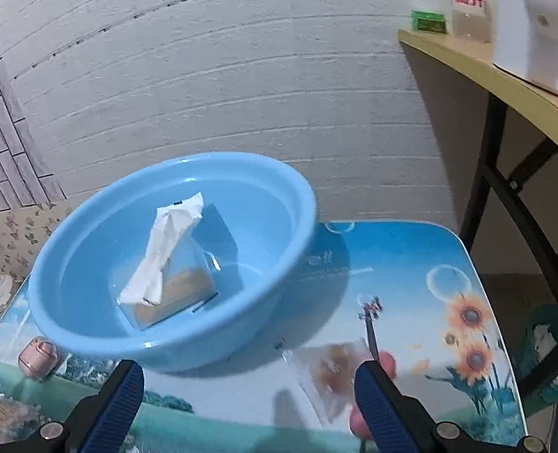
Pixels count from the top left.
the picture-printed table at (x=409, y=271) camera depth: 31.2 centimeters
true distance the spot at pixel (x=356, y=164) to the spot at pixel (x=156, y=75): 46.9 centimeters
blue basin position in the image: (x=77, y=250)
